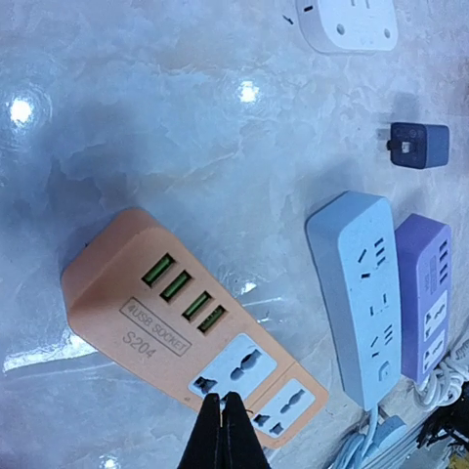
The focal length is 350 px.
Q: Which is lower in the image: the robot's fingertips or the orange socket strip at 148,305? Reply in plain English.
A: In the image, the robot's fingertips appear lower than the orange socket strip at 148,305.
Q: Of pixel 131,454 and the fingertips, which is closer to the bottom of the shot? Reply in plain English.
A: Pixel 131,454 is nearer the bottom of the shot than the fingertips.
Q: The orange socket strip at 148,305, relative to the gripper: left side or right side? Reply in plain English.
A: Relative to my fingers, the orange socket strip at 148,305 is on my left.
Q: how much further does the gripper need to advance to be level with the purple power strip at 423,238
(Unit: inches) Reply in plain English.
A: In the gripper's forward direction, the gap from the tips to the purple power strip at 423,238 measures 4.7in.
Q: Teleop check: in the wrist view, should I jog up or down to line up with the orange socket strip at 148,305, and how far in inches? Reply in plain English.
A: Measured in the wrist cam image, the orange socket strip at 148,305's vertical distance from the end effector's aim line is 0.6in up.
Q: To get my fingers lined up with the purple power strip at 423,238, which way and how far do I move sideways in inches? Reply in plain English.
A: The side offset from the fingertips to the purple power strip at 423,238 works out to 5.4in to the right.
